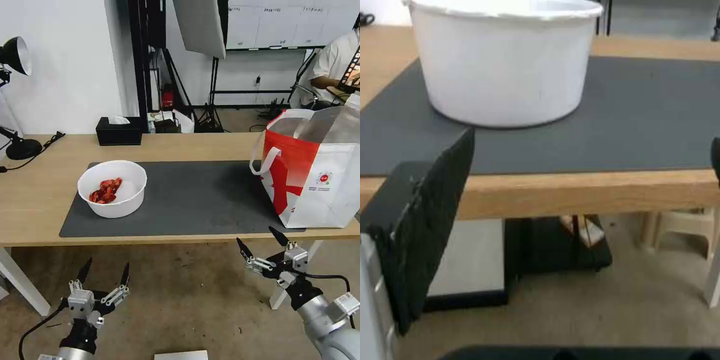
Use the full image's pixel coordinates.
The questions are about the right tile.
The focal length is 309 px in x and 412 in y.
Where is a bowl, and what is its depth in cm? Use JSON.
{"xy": [502, 54], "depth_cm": 29.8}
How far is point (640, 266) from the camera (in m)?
1.355
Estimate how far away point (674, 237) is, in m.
1.528
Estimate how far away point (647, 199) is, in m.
0.295
